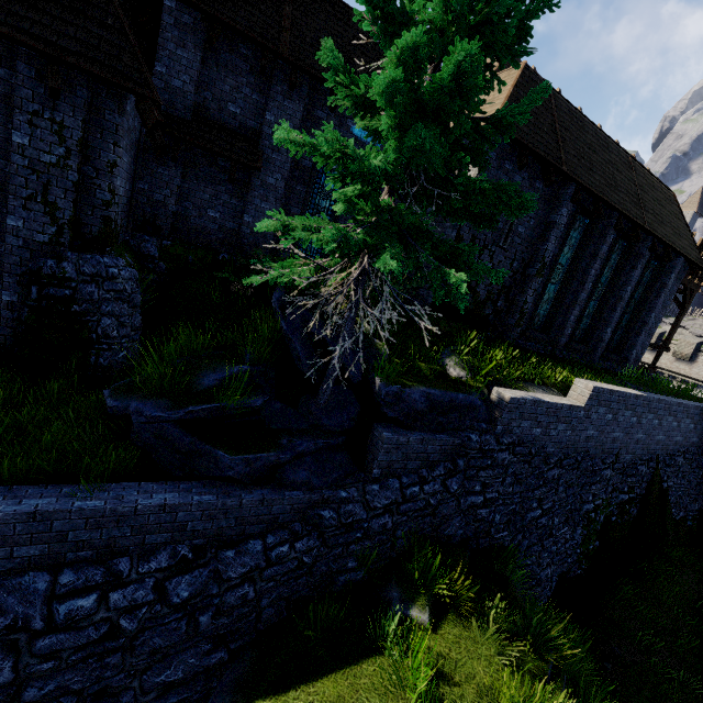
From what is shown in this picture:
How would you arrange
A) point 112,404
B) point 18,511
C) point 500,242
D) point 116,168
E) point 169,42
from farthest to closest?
point 500,242 → point 169,42 → point 116,168 → point 112,404 → point 18,511

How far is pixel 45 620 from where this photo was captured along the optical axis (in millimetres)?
4566

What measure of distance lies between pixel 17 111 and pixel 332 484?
29.0 ft

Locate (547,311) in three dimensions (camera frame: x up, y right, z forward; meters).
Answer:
(1.65, 8.08, 14.48)

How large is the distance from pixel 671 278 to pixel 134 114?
72.6 ft

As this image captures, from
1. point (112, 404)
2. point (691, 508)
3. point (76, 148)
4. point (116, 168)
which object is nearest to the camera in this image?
point (112, 404)

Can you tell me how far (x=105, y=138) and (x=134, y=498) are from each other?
6.88 meters

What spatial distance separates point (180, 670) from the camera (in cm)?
552

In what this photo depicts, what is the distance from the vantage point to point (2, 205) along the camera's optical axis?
6.74m

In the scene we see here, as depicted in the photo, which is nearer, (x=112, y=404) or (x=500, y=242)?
(x=112, y=404)

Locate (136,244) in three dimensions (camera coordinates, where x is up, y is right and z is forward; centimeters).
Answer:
(302, -605, 991)

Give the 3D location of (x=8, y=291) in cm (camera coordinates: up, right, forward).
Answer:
(120, -687, 704)

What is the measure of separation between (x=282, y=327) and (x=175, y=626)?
5.16 meters

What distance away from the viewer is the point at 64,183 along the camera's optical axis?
6844 millimetres

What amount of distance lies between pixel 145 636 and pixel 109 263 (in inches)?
270

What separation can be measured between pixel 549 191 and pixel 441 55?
9.30m

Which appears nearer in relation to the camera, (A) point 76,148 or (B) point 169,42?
(A) point 76,148

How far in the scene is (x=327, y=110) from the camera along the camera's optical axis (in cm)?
1125

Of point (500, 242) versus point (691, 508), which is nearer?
point (500, 242)

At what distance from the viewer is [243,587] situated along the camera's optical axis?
588cm

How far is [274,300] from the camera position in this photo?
24.4ft

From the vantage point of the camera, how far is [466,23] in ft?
15.3

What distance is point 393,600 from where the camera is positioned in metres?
6.17
